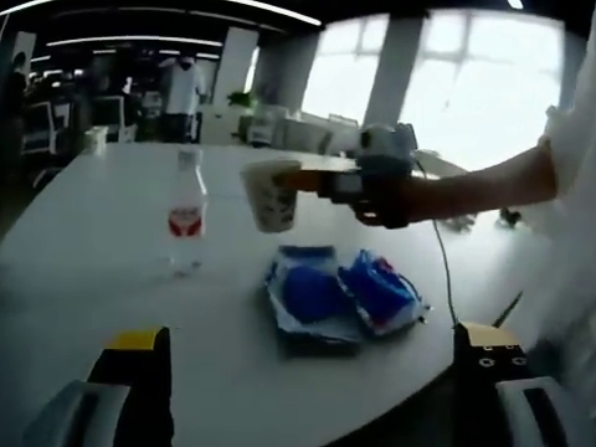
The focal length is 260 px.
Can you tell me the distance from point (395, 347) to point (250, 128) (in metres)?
3.144

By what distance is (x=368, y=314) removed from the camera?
33.7cm

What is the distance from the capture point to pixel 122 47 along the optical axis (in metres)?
2.194

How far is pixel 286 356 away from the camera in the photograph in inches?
10.74

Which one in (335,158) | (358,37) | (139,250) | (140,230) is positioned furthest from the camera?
(358,37)

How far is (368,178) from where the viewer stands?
1.065 feet

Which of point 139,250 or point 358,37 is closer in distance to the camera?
point 139,250

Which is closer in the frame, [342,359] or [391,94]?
[342,359]

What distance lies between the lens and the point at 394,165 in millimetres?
321

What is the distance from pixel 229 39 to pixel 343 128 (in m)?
4.036

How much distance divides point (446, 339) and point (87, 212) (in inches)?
27.56

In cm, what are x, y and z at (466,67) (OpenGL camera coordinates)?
(173.7, 161.2, -196.2)

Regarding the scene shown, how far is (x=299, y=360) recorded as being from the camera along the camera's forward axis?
0.892 ft

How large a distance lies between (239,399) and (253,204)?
0.721ft

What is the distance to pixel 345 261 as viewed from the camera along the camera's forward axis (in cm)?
48.4

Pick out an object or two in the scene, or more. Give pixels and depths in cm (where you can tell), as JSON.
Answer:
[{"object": "clear water bottle", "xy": [186, 210]}, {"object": "white table", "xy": [106, 284], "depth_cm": 28.7}, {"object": "white paper cup", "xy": [271, 196], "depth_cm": 30.5}]

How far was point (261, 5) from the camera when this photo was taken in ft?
10.466

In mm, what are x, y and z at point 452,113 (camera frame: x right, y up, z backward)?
(1596, 1133, -2216)
